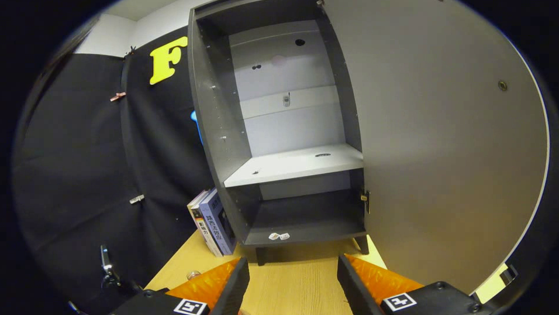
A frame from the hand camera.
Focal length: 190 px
The spot at (383, 179) is how far from the camera in cm? Leave out the unit.

29.6

In this picture, how far from the camera is the spot at (242, 164) in cm? Leave out the unit.

52.9

Tell which is farther away: the grey cabinet located at (287, 136) or the spot at (355, 274).

grey cabinet located at (287, 136)

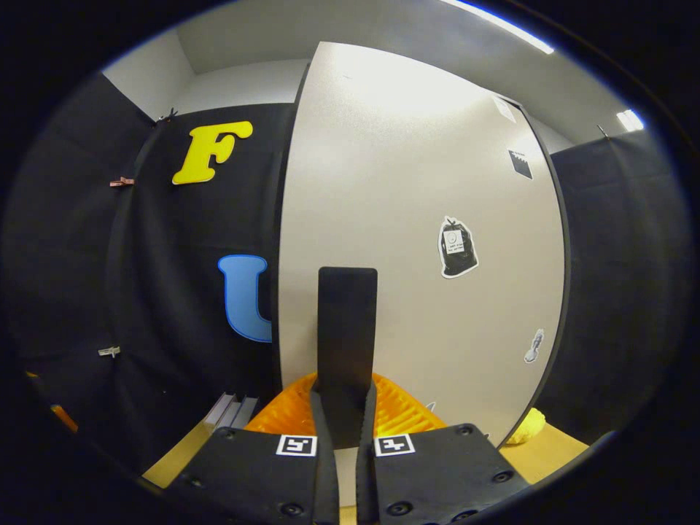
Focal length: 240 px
The door handle located at (346, 328) is how far from the camera in cm? Leave out the unit.

12.3

In this picture, how far from the camera is the spot at (246, 109) in cm? Leave out the unit.

65.1

Tell which is farther away: the spot at (170, 173) or the spot at (530, 205).

spot at (170, 173)

